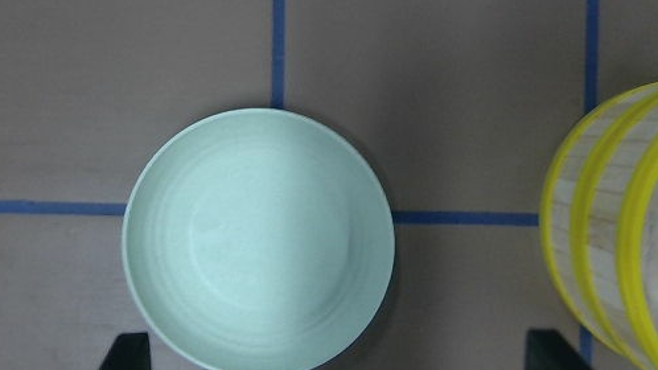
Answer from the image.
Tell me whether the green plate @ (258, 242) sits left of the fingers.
yes
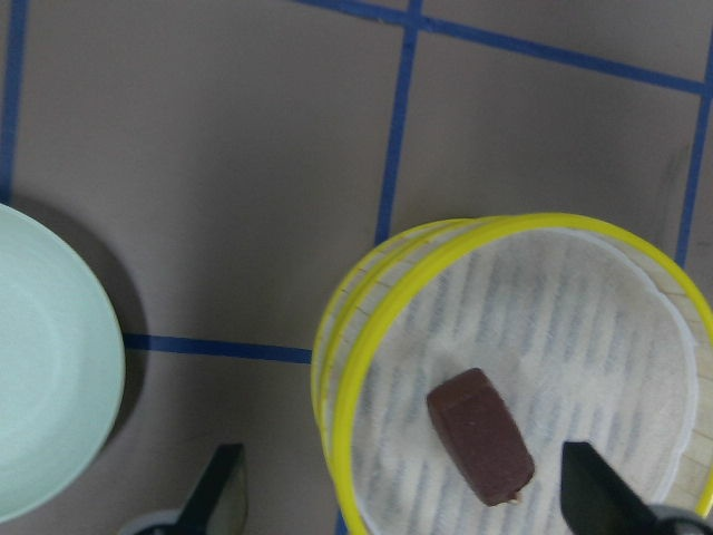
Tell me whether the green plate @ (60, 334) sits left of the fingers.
yes
